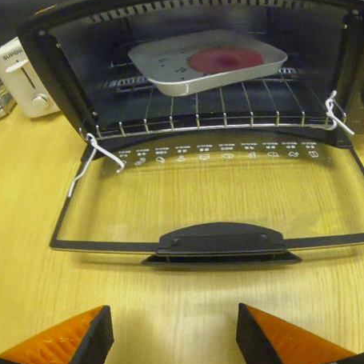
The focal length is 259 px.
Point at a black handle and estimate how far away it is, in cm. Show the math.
Position in the image: (221, 240)
Opposite edges: (157, 244), (284, 241)
Size in the image = √((284 - 157)² + (244 - 241)²) = 127 px
Physical size ≈ 8.0 cm
Depth = focal length · physical size / size in the image = 259 · 8.0 / 127 = 16.3 cm
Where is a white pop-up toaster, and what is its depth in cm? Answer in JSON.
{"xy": [24, 78], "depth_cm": 27.9}
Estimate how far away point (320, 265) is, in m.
0.167
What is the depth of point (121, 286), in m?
0.186
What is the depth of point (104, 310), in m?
0.134
